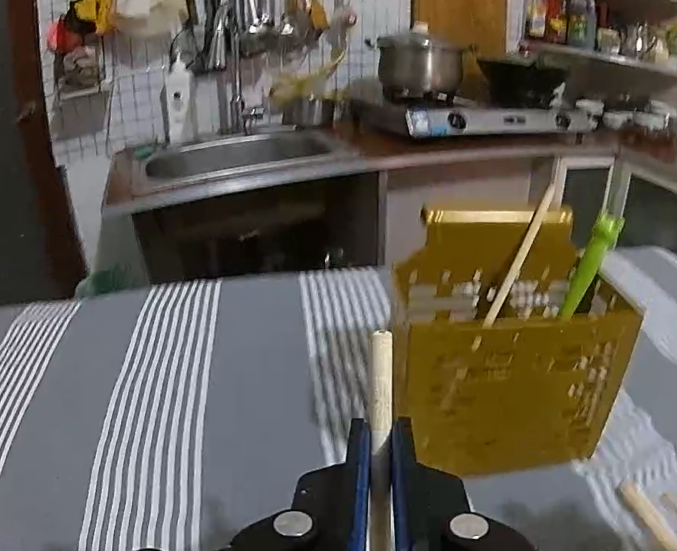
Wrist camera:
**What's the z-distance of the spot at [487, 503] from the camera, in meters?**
It's about 0.272 meters away.

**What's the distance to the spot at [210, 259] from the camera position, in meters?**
Looks like 1.168 meters.

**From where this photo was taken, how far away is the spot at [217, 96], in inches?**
Somewhere near 53.3 inches.

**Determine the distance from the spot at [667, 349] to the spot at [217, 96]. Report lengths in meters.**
It comes to 1.348 meters.

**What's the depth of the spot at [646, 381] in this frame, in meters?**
The depth is 0.361 meters.

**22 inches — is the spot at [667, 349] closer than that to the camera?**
yes

